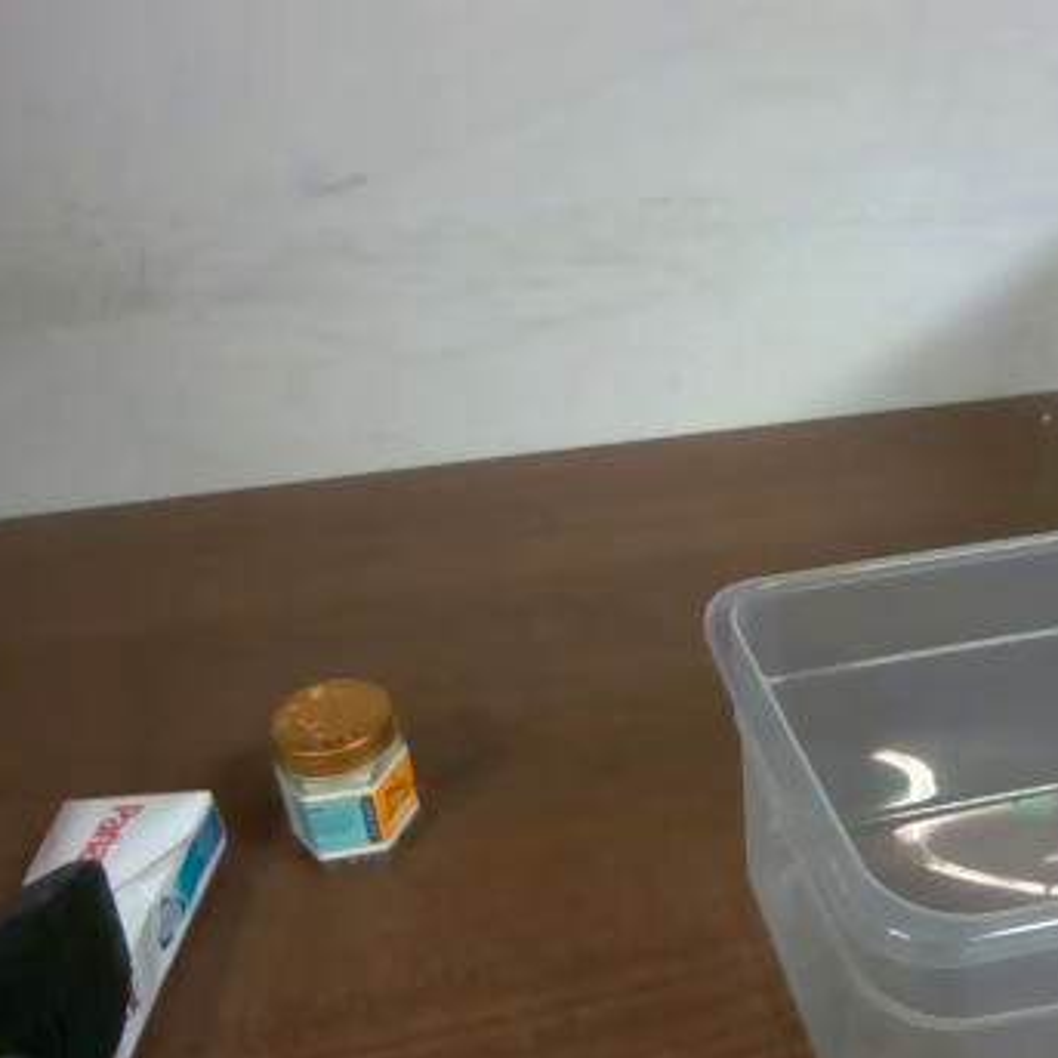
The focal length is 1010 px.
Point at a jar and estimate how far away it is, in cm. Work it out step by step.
Pixel: (343, 769)
Endpoints: (321, 682), (364, 856)
Apparent size = sqrt((364 - 321)^2 + (856 - 682)^2) = 179 px
Actual size: about 5.9 cm
Distance = focal length * actual size / apparent size = 1010 * 5.9 / 179 = 33.3 cm
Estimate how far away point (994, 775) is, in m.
0.335
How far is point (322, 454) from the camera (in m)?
0.611
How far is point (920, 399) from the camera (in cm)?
66.0
